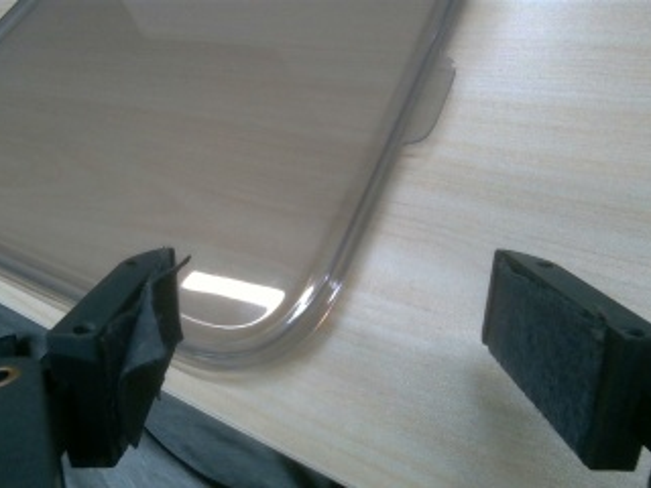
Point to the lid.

column 165, row 131

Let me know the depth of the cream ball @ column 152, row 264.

No cream ball in view.

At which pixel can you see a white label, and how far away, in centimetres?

No white label in view.

